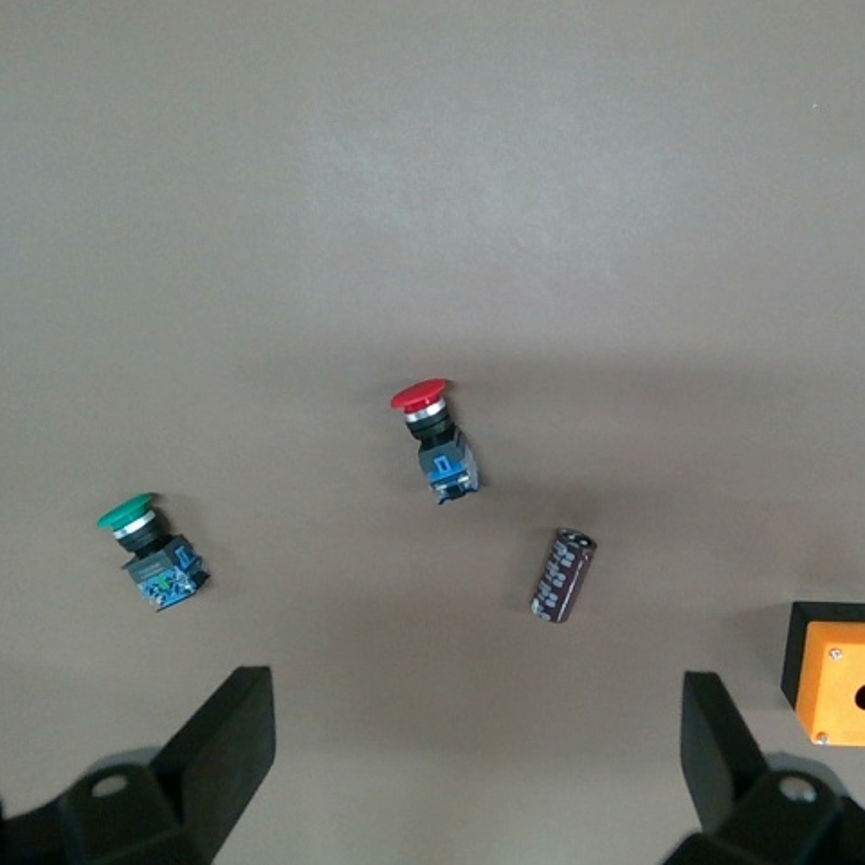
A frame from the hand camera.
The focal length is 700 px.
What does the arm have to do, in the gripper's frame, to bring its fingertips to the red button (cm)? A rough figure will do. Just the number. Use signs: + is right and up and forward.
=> -6, +5, +30
